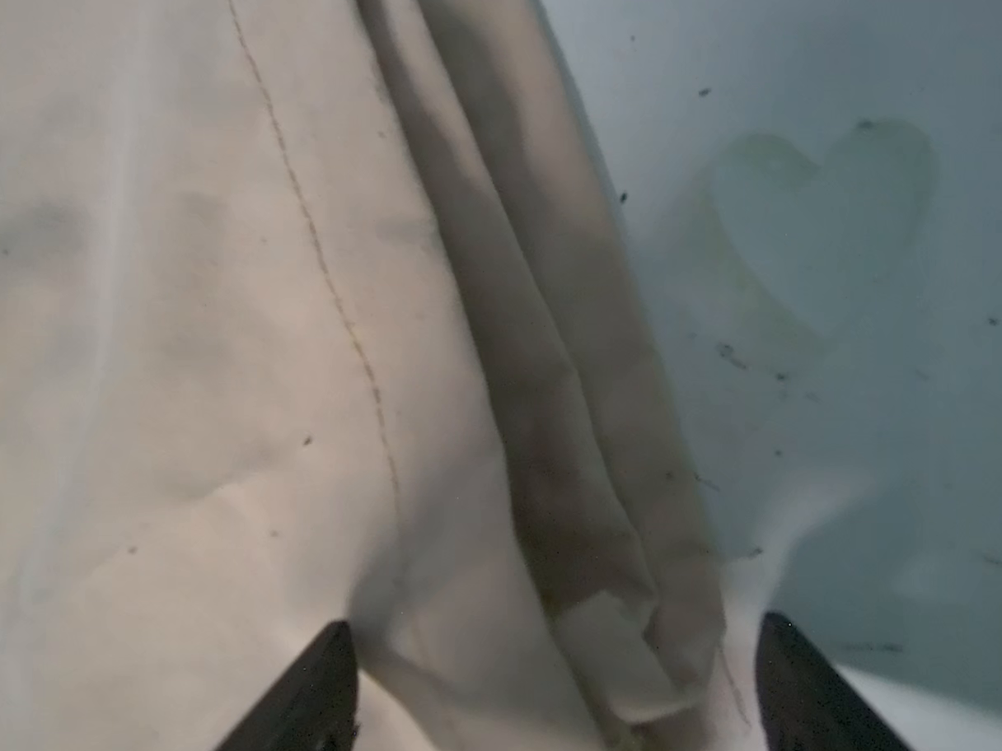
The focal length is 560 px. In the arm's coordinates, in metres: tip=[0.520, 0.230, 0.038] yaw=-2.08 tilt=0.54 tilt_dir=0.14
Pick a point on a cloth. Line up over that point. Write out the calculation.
Cloth: pixel (201, 365)
Spot straight below the gripper: (571, 588)
Offset right in the image ≈ -0.064 m
Offset up in the image ≈ 0.042 m
Image right, in the arm's axes = (cos(yaw), sin(yaw)) = (cos(-2.08), sin(-2.08)) = (-0.487, -0.873)
Image up, in the arm's axes = (-sin(yaw), cos(yaw)) = (0.873, -0.487)
Move = offset right × image right + offset up × image up = -0.064 × (-0.487, -0.873) + 0.042 × (0.873, -0.487) = (0.068, 0.035) m
Goal = tip + move = (0.520, 0.230) + (0.068, 0.035) = (0.588, 0.265) m
Distance to move = √(0.068² + 0.035²) = 0.076 m
Lined up already (within 0.02 m)? 0.076 ≥ 0.02, so no
